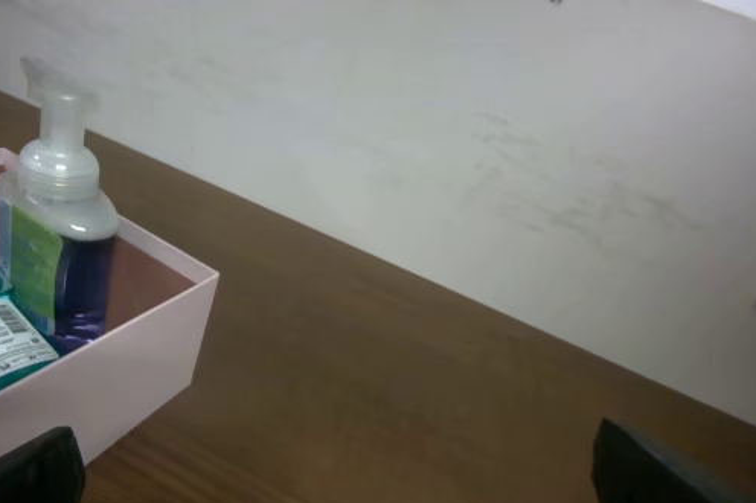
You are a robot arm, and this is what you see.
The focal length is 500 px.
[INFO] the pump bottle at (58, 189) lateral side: left
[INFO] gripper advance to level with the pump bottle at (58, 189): 19.8 cm
